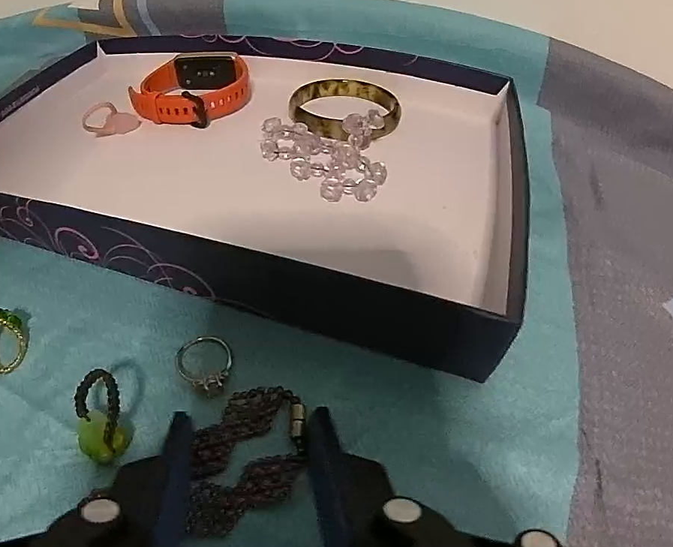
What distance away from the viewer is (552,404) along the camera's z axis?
5.31 inches

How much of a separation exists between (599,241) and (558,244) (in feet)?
0.08

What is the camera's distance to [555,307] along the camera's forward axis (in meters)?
0.16

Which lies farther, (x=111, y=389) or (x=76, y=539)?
(x=111, y=389)

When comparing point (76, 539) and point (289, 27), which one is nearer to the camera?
point (76, 539)

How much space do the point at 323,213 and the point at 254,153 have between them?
0.185 feet

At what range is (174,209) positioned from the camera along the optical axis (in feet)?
0.62

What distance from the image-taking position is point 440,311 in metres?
0.12

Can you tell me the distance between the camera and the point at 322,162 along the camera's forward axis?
0.21 meters

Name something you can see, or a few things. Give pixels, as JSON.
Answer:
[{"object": "dark beaded bracelet", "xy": [241, 470]}]

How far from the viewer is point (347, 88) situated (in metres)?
0.26

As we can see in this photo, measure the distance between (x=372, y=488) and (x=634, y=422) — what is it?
107mm

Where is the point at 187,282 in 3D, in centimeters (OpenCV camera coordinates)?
(-5.1, 0.3, 15.1)

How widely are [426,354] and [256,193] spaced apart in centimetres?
10.4

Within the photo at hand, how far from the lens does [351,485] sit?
88mm

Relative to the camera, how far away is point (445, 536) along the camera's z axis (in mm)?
71

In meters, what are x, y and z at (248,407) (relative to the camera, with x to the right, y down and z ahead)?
(-0.025, 0.039, 0.128)

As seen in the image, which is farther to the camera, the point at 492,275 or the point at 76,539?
the point at 492,275
